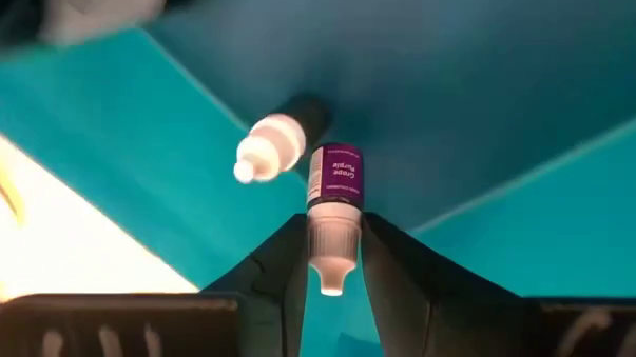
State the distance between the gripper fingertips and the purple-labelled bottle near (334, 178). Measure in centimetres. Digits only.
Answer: 1.7
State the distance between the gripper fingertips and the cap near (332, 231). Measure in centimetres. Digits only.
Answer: 1.3
